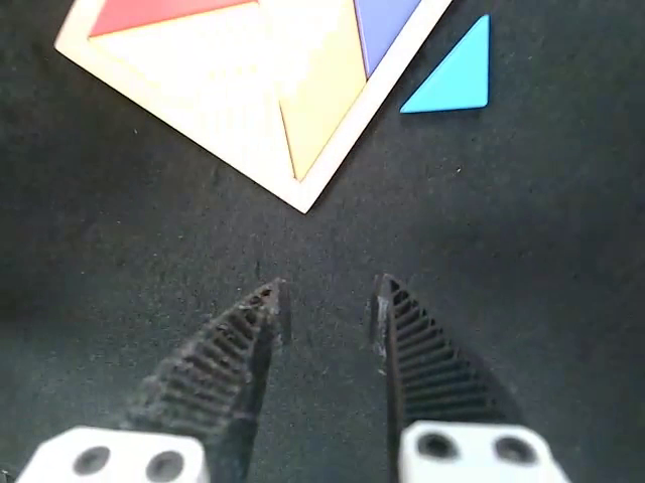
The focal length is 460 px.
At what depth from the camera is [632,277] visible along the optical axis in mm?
213

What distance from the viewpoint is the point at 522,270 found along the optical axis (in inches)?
8.35

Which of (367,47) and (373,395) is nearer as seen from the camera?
(367,47)

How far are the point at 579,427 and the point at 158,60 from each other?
26.5 cm

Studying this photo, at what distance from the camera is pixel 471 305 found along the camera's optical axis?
0.711 feet

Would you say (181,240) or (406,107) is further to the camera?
(181,240)

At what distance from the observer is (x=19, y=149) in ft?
0.650

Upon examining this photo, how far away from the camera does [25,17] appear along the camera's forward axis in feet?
0.607

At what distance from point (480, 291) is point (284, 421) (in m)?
0.116

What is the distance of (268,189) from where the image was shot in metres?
0.202

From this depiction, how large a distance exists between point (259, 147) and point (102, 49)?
74 millimetres

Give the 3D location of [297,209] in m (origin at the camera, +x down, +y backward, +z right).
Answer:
(-0.011, -0.205, -0.008)

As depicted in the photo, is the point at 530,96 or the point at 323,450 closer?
the point at 530,96

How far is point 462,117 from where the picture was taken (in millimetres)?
195

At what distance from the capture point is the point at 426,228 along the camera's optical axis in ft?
0.680

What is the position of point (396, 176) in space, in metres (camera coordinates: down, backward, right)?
(-0.026, -0.201, 0.035)

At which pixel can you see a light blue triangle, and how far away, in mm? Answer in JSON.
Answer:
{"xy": [459, 75], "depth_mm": 183}

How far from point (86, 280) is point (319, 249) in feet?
0.359
